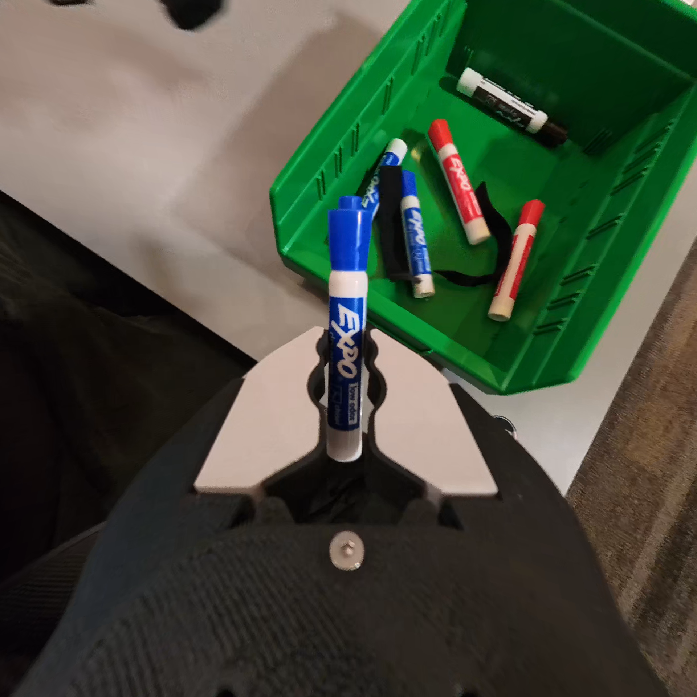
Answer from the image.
Depth order question: does the spot at pixel (340, 482) come after the spot at pixel (391, 475) going away from the camera? Answer: yes
does the camera sit more than 13 cm from the spot at pixel (146, 375) Answer: yes
Checking: how far is the spot at pixel (391, 475) from the spot at pixel (461, 286)? Answer: 24.6 cm
How far does the spot at pixel (389, 110) lie from the point of view of this shot? Answer: 24.5 cm
Depth to the spot at pixel (461, 286), please. Answer: 27.8 cm
please estimate depth for the spot at pixel (656, 66) Answer: 23.2 cm
What depth would a depth sensor at the camera report for the spot at pixel (459, 200)? Answer: 27.1 cm
